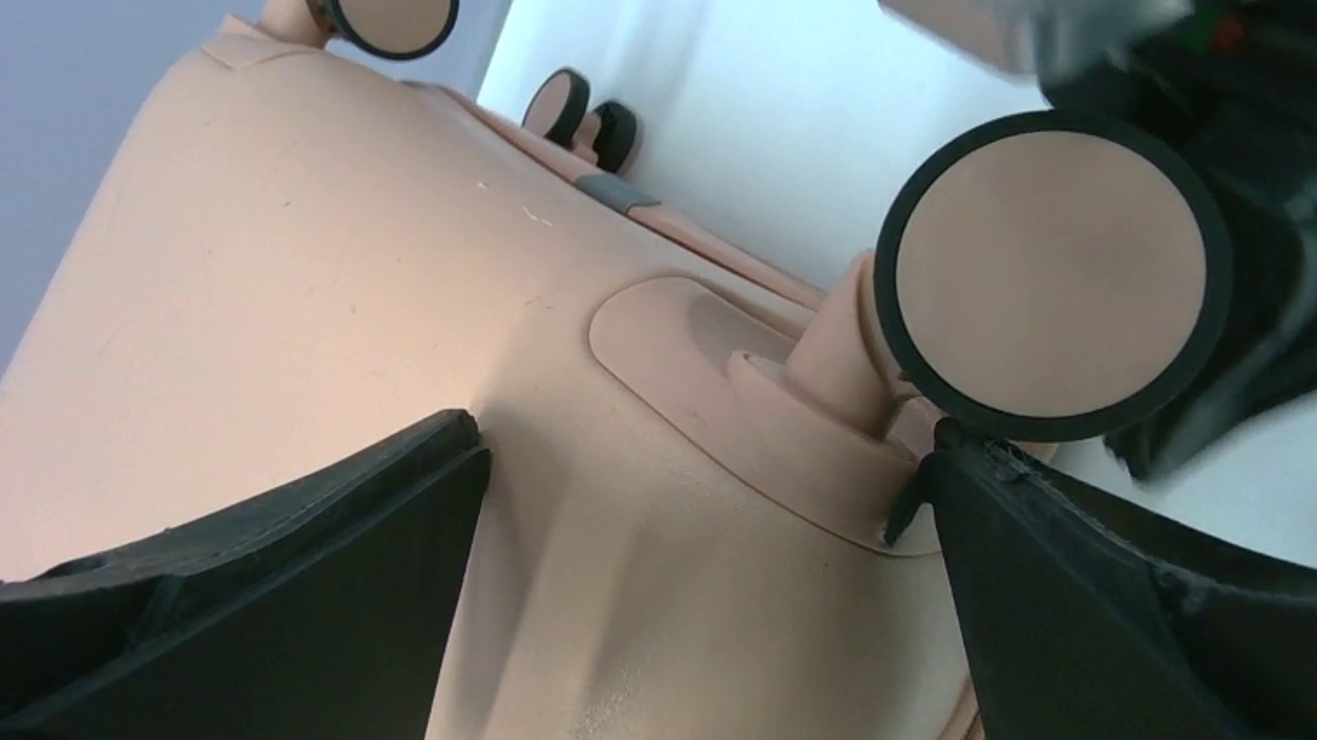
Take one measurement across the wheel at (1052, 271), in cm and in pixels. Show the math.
True size: about 5.1 cm
Edge pixels: (1052, 111), (1052, 441)
Size in the image = 441 - 111 = 330 px
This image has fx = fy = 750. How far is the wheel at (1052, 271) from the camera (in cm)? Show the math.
Depth = focal length * true size / size in the image = 750 * 5.1 / 330 = 11.6 cm
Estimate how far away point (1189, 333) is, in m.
0.109
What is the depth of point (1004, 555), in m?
0.106
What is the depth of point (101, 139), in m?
0.406
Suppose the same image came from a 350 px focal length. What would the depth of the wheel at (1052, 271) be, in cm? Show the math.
Depth = focal length * true size / size in the image = 350 * 5.1 / 330 = 5.4 cm
